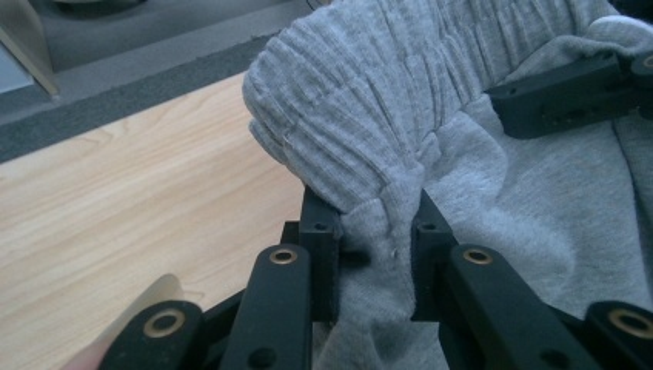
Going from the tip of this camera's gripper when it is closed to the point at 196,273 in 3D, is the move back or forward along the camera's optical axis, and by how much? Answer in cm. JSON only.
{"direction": "forward", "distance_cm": 10.5}

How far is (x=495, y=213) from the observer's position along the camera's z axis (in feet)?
0.34

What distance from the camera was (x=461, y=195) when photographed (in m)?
0.10

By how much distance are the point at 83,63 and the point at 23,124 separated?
332 millimetres

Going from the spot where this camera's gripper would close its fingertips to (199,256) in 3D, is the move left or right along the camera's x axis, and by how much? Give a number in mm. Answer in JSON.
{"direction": "left", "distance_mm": 96}

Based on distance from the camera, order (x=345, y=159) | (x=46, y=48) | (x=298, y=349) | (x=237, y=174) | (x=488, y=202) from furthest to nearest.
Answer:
(x=46, y=48), (x=237, y=174), (x=488, y=202), (x=345, y=159), (x=298, y=349)

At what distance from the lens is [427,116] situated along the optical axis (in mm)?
101

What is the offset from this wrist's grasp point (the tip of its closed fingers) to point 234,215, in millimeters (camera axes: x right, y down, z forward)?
(-77, 14, 130)

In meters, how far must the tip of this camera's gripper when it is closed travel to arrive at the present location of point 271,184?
0.15

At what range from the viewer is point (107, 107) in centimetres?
116.1

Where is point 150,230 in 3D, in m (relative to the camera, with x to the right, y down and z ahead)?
(-0.126, 0.032, 0.236)

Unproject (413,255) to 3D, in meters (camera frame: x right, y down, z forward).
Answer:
(0.020, 0.017, 0.079)

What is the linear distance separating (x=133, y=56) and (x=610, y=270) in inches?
62.40

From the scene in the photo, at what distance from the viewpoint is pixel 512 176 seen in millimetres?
115

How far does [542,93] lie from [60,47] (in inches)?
70.36

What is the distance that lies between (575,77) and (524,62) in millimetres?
20

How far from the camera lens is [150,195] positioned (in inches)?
9.96

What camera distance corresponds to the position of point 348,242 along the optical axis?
85 millimetres

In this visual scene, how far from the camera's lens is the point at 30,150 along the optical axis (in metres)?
1.05

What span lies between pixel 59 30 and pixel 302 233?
189.2cm

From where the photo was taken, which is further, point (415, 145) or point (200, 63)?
point (200, 63)

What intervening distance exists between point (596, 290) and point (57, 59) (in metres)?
1.75

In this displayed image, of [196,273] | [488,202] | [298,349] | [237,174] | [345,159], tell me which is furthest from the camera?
[237,174]

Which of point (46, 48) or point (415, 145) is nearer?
point (415, 145)

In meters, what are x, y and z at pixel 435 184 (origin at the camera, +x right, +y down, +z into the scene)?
(0.033, 0.000, 0.104)

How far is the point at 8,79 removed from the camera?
108.8 centimetres

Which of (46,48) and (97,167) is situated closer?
(97,167)
